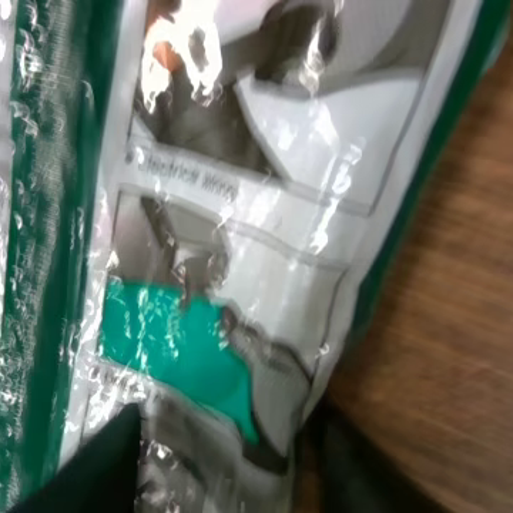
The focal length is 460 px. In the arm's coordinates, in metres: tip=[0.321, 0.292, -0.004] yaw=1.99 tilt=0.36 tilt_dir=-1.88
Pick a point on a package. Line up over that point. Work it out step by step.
Package: pixel (127, 170)
Where the gripper would land: (231, 424)
Error right in the picture ~ -0.017 m
Error up in the picture ~ 0.051 m
Picture right, in the arm's axes = (cos(yaw), sin(yaw)) = (cos(1.99), sin(1.99)) = (-0.407, 0.913)
Picture up, in the arm's axes = (-sin(yaw), cos(yaw)) = (-0.913, -0.407)
Move = error right * picture right + error up * picture up = -0.017 * (-0.407, 0.913) + 0.051 * (-0.913, -0.407) = (-0.040, -0.036) m
New position = tip + move = (0.321, 0.292) + (-0.040, -0.036) = (0.281, 0.256) m
Distance to move = sqrt((-0.040)**2 + (-0.036)**2) = 0.054 m
Lined up to begin with (within 0.02 m)? 0.054 >= 0.02, so no
